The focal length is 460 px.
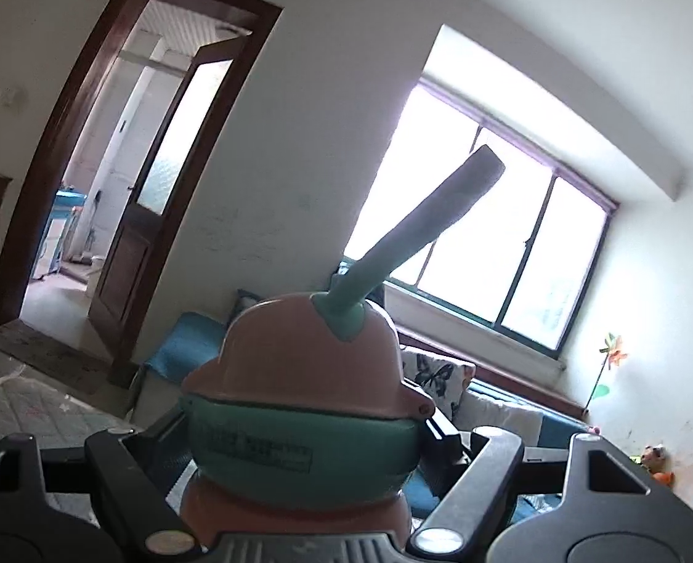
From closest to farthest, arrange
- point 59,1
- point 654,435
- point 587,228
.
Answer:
point 59,1
point 654,435
point 587,228

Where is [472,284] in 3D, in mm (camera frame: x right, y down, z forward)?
(902, 15, 3207)

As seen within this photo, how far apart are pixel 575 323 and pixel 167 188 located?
3.113m

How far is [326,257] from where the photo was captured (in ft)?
7.264

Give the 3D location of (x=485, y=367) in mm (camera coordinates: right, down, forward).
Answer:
(867, 522, 2731)

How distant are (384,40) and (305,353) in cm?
243.6

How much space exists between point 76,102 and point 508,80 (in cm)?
248.1

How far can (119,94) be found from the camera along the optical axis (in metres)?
3.656

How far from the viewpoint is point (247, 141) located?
2092 millimetres

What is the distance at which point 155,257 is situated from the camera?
206.9cm

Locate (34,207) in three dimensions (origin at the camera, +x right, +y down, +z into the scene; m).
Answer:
(-1.624, -0.411, 1.999)

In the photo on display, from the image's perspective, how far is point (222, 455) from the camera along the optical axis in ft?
0.349

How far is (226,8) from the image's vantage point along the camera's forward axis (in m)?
2.094

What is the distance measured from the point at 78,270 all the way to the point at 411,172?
2.744 m

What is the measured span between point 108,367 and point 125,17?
6.346ft

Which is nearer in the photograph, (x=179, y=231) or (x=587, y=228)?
(x=179, y=231)

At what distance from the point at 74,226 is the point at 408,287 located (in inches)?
108.49

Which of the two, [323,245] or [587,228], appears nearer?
[323,245]

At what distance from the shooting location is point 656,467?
2094 millimetres

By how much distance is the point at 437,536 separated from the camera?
5.8cm

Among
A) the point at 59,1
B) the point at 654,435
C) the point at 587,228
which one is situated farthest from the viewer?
the point at 587,228

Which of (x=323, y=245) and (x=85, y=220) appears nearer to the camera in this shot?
(x=323, y=245)

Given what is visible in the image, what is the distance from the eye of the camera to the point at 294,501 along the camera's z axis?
9.7 centimetres
